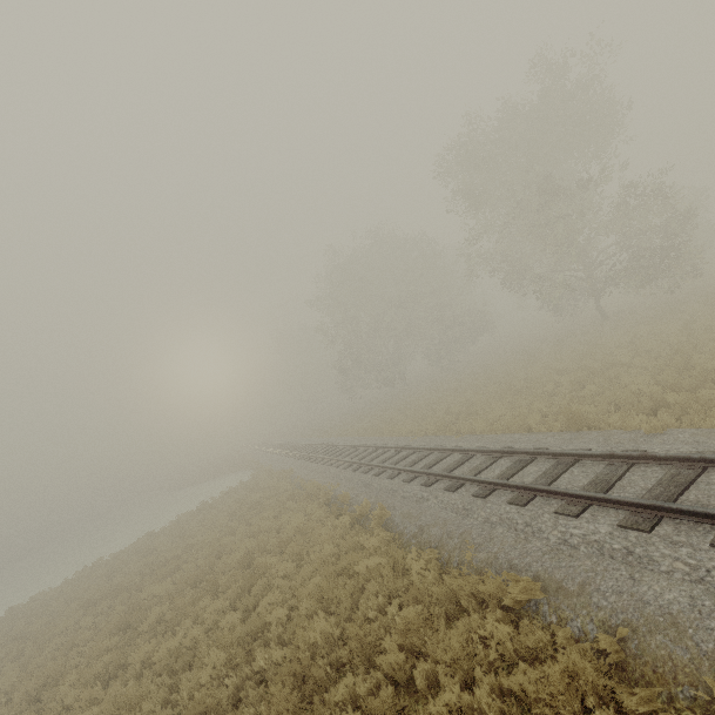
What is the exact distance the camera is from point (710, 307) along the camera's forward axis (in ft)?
57.4

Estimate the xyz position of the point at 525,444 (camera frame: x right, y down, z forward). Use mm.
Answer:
(4986, 2591, 11227)

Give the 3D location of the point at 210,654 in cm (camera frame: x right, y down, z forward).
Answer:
(-308, 623, 790)

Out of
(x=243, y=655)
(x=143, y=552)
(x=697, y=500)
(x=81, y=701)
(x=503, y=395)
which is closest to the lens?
(x=697, y=500)

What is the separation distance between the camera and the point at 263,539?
1391 cm

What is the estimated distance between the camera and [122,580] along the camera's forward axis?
17.9 meters

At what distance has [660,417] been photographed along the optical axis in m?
9.74

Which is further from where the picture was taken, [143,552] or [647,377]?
[143,552]

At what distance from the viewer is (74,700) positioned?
30.6 ft

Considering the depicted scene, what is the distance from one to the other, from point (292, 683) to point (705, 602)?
6.15m

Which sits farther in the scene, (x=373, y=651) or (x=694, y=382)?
(x=694, y=382)

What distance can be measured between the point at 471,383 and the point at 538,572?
20592 mm

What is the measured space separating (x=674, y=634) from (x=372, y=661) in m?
4.48

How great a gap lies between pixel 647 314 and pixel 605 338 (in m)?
3.46

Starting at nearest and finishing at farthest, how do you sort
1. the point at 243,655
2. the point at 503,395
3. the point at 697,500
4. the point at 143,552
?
the point at 697,500 < the point at 243,655 < the point at 503,395 < the point at 143,552

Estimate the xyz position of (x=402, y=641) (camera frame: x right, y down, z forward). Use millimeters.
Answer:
(720, 4620, 6143)

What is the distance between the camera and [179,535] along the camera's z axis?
21.7 metres

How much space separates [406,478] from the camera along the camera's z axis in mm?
12711

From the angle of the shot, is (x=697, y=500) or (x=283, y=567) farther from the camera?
(x=283, y=567)
